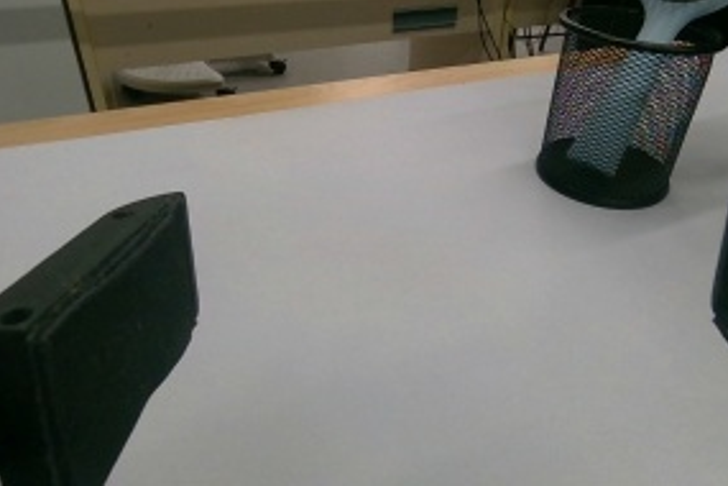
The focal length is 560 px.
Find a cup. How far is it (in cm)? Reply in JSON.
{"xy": [629, 83], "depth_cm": 29.4}
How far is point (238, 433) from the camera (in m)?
0.19
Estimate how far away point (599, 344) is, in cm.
23.3
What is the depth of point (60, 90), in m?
1.26
